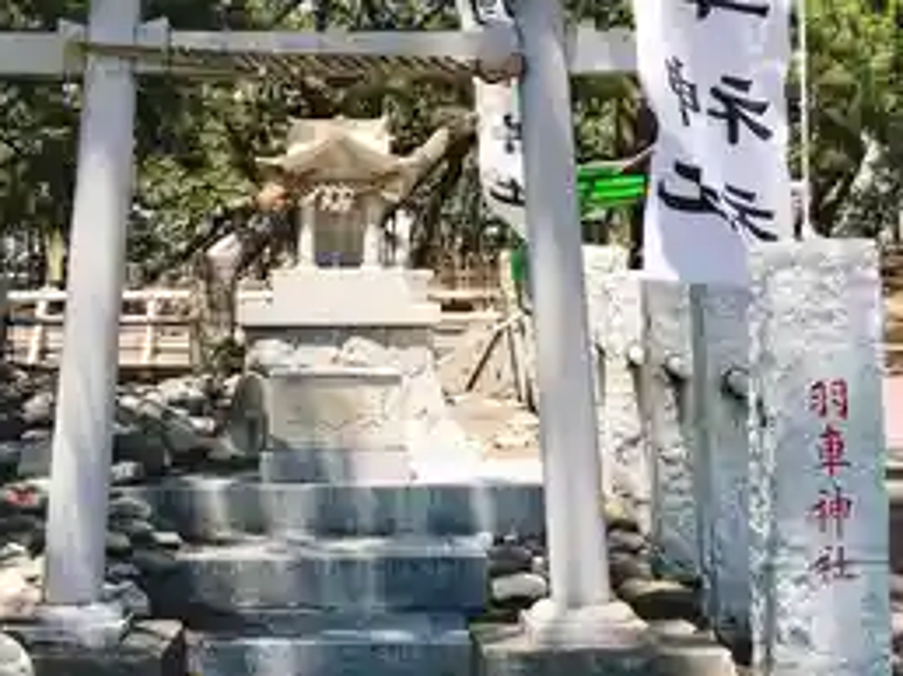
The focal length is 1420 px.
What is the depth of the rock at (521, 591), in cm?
587.1
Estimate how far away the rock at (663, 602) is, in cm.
526.0
